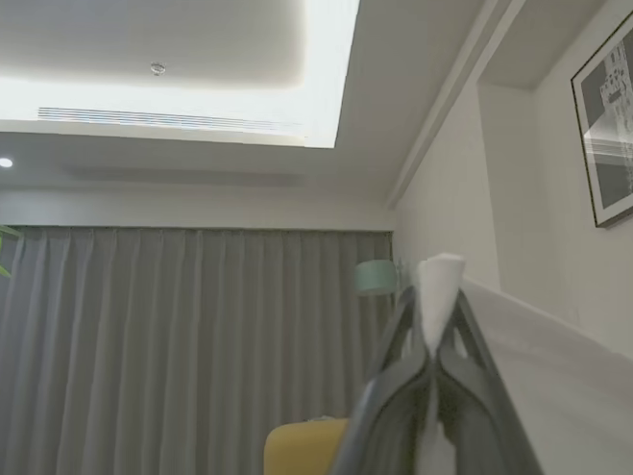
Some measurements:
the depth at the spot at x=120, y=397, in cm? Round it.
Around 345 cm.
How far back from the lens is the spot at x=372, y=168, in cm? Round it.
It's roughly 345 cm from the lens.
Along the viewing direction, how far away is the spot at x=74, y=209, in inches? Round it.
It's 151 in away.
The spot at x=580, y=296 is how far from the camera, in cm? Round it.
About 162 cm.
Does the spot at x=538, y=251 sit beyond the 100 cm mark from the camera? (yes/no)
yes
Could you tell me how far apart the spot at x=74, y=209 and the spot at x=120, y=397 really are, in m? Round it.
Around 1.40 m, point to point.
